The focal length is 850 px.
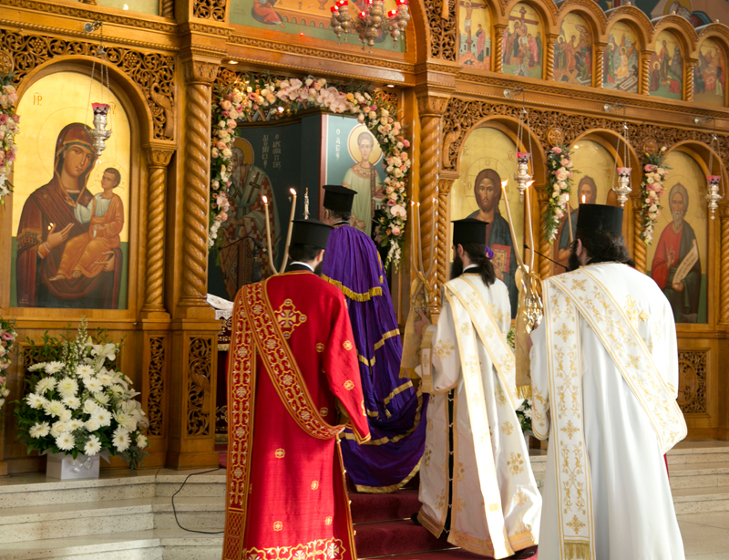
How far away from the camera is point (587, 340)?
15.0ft

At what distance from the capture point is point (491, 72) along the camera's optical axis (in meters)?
9.42

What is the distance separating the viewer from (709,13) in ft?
37.7

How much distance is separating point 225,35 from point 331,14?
1361 mm

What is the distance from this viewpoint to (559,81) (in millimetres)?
9984

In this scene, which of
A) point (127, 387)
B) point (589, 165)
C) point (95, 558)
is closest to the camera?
point (95, 558)

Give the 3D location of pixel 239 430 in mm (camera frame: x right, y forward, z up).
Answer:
(-736, 4969, -886)

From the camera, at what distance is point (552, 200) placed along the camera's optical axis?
983 cm

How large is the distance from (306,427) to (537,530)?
2338mm

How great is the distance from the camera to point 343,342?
16.0 feet

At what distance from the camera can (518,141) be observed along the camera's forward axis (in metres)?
9.82

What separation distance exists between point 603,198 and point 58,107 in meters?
6.37

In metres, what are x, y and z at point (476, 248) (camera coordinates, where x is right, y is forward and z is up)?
(0.85, 6.46, 0.24)

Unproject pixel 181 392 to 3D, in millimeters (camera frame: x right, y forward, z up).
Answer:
(-1619, 7496, -997)

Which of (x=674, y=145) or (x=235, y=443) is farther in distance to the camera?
(x=674, y=145)

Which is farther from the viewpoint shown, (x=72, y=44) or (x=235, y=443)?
(x=72, y=44)

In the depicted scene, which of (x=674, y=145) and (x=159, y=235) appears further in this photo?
(x=674, y=145)

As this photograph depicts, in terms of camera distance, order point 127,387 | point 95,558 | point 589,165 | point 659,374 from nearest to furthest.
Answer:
point 659,374
point 95,558
point 127,387
point 589,165

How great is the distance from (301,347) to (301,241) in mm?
620

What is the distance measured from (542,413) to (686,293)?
22.4ft

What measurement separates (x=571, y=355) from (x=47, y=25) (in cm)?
535

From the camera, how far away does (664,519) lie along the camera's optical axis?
4.33 m

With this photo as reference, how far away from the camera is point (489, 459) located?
243 inches
